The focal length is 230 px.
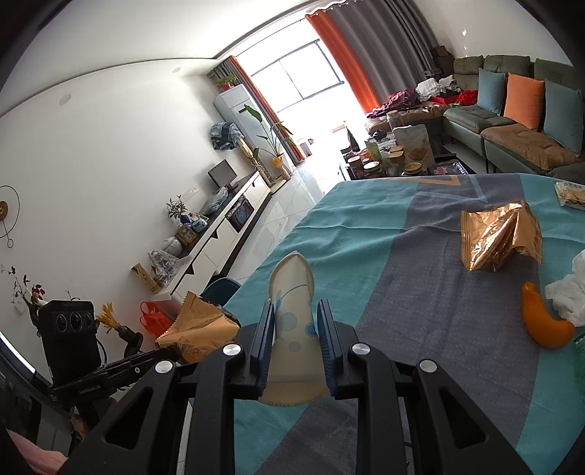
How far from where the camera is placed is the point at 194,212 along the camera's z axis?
2.240m

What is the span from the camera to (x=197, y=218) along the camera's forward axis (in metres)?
2.065

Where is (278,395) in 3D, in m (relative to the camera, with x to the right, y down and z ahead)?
(-0.008, 0.065, 0.088)

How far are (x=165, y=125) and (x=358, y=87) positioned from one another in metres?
2.704

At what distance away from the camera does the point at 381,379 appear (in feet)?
0.201

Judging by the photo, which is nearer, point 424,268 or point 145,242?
point 424,268

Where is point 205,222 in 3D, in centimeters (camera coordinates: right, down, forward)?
(-85.2, -30.0, 202.3)

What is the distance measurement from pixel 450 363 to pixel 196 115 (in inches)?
135.45

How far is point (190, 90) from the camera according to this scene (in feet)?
7.889

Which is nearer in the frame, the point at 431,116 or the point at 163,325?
the point at 163,325

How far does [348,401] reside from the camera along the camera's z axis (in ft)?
0.457

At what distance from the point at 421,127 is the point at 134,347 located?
2.083 metres

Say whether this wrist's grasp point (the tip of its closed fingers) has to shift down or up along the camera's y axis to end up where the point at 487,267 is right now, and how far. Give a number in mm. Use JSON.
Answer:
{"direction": "up", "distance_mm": 25}

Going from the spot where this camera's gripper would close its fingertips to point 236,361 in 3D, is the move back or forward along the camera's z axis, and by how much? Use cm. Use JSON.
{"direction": "back", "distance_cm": 5.4}

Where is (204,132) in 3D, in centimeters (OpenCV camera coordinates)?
(-123.9, -167.1, 258.8)

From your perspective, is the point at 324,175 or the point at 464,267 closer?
the point at 464,267

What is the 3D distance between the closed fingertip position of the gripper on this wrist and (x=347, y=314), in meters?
0.089

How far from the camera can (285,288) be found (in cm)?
12.9

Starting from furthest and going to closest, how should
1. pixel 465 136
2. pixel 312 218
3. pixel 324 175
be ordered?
pixel 324 175
pixel 465 136
pixel 312 218

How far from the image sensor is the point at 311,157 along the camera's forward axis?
11.692 ft

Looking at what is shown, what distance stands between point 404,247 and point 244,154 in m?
3.335

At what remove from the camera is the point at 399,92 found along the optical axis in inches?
79.76

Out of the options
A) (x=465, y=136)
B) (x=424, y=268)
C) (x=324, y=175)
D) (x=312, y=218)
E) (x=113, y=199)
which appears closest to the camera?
(x=424, y=268)

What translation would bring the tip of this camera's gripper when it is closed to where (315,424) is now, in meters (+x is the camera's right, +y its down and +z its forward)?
(0.014, 0.093, 0.006)

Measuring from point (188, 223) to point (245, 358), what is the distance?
2190 millimetres

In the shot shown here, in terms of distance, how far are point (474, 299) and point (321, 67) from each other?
3981 mm

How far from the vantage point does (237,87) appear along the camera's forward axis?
104.90 inches
